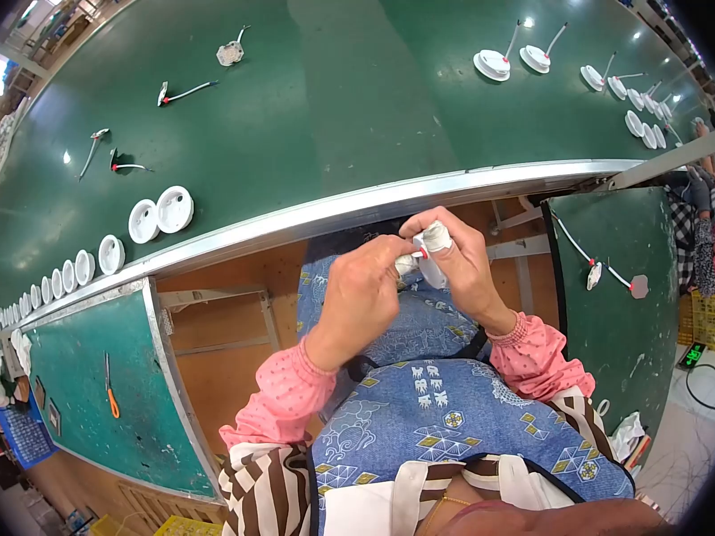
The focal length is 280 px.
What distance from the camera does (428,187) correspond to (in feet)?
1.15

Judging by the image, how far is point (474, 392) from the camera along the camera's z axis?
263 mm

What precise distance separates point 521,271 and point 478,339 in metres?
0.67

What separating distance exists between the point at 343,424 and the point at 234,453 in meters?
0.16

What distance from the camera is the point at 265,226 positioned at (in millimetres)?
347

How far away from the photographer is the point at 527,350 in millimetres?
279

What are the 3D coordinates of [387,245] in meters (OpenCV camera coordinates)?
(0.027, -0.020, 0.243)

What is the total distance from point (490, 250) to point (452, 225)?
53.8cm

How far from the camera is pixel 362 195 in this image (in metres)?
0.35

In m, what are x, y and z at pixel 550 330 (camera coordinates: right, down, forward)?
(0.269, 0.084, 0.306)

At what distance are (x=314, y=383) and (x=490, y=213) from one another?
1009mm

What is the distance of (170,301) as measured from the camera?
1.492 ft

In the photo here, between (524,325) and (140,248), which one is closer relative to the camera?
(524,325)

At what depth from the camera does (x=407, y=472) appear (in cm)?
17.3

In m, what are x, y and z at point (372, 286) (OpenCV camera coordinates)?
(0.012, 0.015, 0.231)

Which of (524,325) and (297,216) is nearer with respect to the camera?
(524,325)

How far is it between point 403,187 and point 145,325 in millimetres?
483

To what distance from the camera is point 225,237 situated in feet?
1.14

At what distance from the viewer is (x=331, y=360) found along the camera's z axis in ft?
0.82

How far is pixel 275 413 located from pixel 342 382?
15.7 cm
